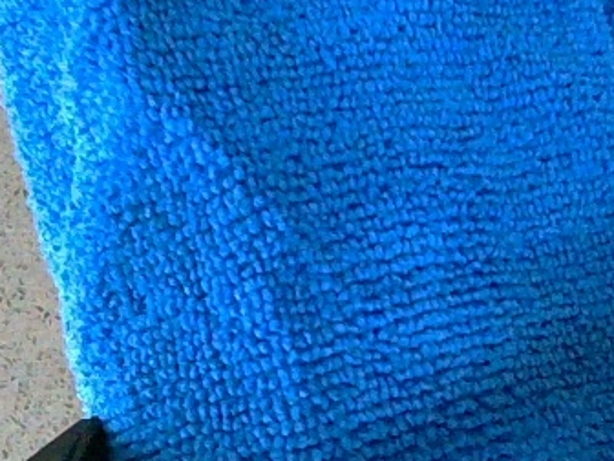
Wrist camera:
The distance from the spot at <264, 64> to the towel located at <366, 268> is 0.030 metres.
From the spot at <395, 227> to the spot at <324, 337> it is 0.018 metres.
The picture puts the spot at <298, 176> at a depth of 0.095 metres.
The towel located at <366, 268> has a depth from the camera of 0.094 metres.
